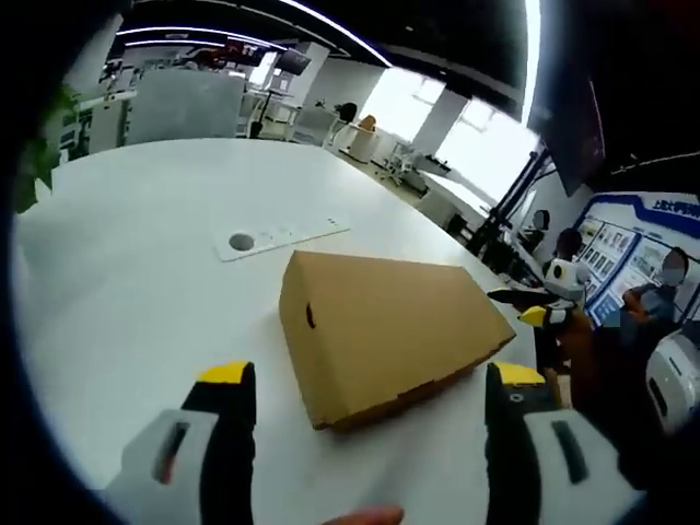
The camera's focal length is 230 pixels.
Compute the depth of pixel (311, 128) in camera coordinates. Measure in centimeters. 236.4
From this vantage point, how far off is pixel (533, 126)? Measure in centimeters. 318.0
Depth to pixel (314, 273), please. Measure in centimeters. 20.5
